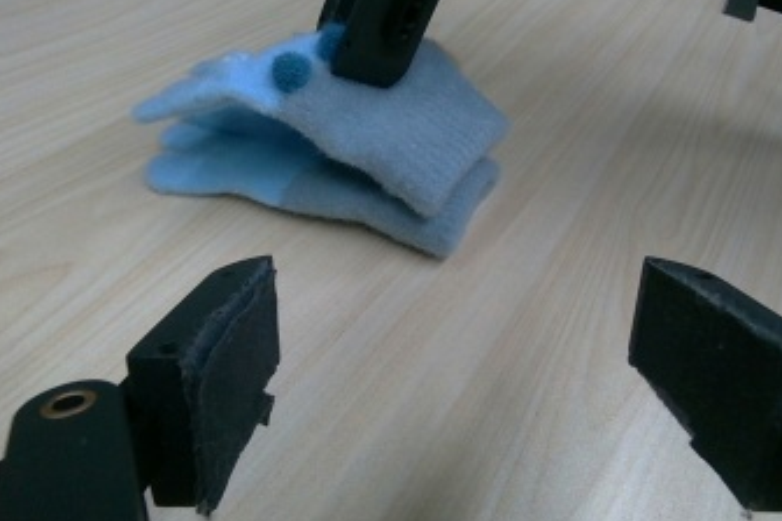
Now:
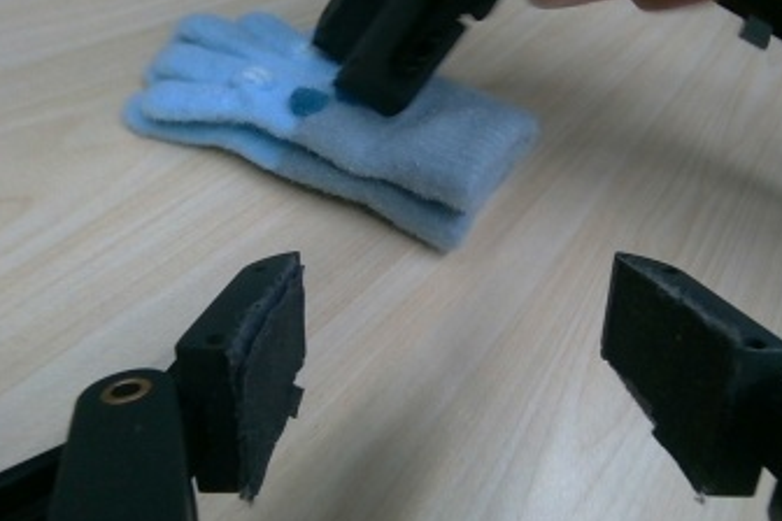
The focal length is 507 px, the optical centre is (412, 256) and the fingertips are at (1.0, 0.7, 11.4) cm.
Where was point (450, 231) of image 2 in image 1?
[443, 236]
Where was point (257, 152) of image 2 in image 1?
[261, 189]
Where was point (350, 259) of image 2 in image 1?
[355, 279]
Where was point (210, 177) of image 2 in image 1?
[223, 223]
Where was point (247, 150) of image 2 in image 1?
[254, 189]
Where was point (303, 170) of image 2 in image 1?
[304, 201]
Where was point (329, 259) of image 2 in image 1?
[335, 281]
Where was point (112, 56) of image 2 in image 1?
[130, 130]
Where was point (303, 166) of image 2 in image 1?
[303, 195]
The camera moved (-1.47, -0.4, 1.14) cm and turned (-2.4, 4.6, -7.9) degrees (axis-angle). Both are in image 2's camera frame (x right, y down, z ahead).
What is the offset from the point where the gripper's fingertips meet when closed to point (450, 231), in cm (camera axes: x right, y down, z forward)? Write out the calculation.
Same point in image 1: (443, 236)
Lens distortion: small
Corrected for the turn = (443, 236) rotated by (2.4, -4.6, 7.9) degrees = (406, 216)
Parallax in x = 406 − 450 = -44 px
Pixels from centre = 406 − 412 = -6 px
Depth = (focal length × move right − pixels from centre × move ahead) ÷ parallax = (507 × (-1.47) − (-6) × 1.14) ÷ (-44) = (-745.29 − (-6.84)) ÷ (-44) = -738.45 ÷ (-44) = 16.8 cm
Right of the camera = (x − centre x) × depth ÷ focal length = (450 − 412) × 16.8 ÷ 507 = 1.3 cm
Down from the camera = (y − centre y) × depth ÷ focal length = (231 − 256) × 16.8 ÷ 507 = -0.8 cm
From the fingertips = (right, down, depth) − fingertips = (1.3, -0.8, 16.8) − (1.0, 0.7, 11.4) = (0.3, -1.5, 5.4) cm
Between the fingers? no
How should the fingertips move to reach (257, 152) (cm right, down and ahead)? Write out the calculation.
Same point in image 1: (261, 189)
Lens distortion: small
Corrected for the turn = (261, 189) rotated by (2.4, -4.6, 7.9) degrees = (227, 141)
Parallax in x = 227 − 257 = -30 px
Pixels from centre = 227 − 412 = -185 px
Depth = (focal length × move right − pixels from centre × move ahead) ÷ parallax = (507 × (-1.47) − (-185) × 1.14) ÷ (-30) = (-745.29 − (-210.9)) ÷ (-30) = -534.39 ÷ (-30) = 17.8 cm
Right of the camera = (x − centre x) × depth ÷ focal length = (257 − 412) × 17.8 ÷ 507 = -5.4 cm
Down from the camera = (y − centre y) × depth ÷ focal length = (152 − 256) × 17.8 ÷ 507 = -3.7 cm
From the fingertips = (right, down, depth) − fingertips = (-5.4, -3.7, 17.8) − (1.0, 0.7, 11.4) = (-6.4, -4.4, 6.4) cm
Between the fingers? no
